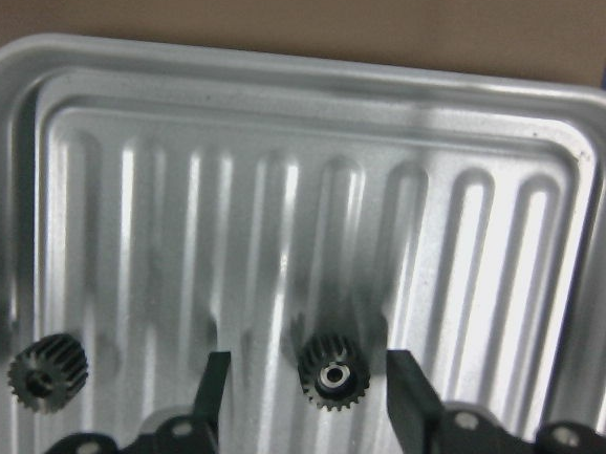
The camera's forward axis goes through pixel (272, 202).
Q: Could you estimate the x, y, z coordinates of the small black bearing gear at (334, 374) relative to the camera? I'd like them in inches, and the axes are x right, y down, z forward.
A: (0.8, 2.1, 5.9)
